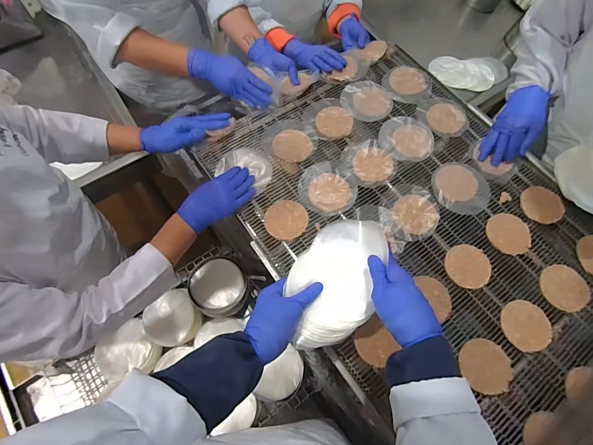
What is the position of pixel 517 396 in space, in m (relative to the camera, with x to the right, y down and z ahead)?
(0.364, 0.285, 0.528)

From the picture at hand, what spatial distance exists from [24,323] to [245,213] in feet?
1.257

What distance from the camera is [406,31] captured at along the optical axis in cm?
123.8

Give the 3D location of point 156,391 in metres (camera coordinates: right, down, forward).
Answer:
(-0.149, 0.180, 0.341)

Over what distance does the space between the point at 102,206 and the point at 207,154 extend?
1.089 metres

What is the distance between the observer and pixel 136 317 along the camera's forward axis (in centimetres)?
80.0

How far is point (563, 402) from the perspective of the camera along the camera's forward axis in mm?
522

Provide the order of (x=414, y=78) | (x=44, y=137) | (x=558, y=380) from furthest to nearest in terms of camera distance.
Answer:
(x=414, y=78) → (x=44, y=137) → (x=558, y=380)

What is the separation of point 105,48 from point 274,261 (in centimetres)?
58.3

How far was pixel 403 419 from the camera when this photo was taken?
0.365m

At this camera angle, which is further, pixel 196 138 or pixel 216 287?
pixel 216 287

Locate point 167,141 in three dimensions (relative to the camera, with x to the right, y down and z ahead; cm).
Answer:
(-28.0, -17.6, 69.6)

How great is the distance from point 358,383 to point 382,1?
1.280 meters

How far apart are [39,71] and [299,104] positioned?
2.911 ft

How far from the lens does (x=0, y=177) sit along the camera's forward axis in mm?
470

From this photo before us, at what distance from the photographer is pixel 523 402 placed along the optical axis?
527 millimetres

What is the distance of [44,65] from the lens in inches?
40.56

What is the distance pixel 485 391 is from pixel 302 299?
0.352m

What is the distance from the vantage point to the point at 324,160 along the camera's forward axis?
2.300ft

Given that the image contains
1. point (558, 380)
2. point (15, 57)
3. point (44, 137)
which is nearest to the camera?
point (558, 380)

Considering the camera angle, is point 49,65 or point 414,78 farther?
point 49,65

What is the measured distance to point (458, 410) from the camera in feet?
1.095

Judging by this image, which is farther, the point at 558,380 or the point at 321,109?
the point at 321,109
